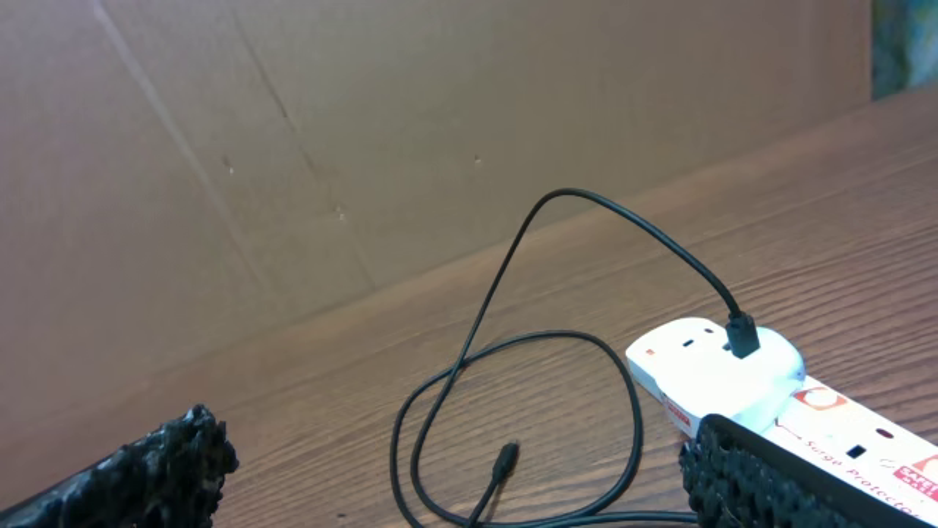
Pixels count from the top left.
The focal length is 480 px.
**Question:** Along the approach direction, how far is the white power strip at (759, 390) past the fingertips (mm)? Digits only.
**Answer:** 114

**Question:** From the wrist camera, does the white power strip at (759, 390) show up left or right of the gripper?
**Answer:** right

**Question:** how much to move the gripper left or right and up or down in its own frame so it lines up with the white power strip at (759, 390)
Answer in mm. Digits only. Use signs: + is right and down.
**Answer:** 144, 82

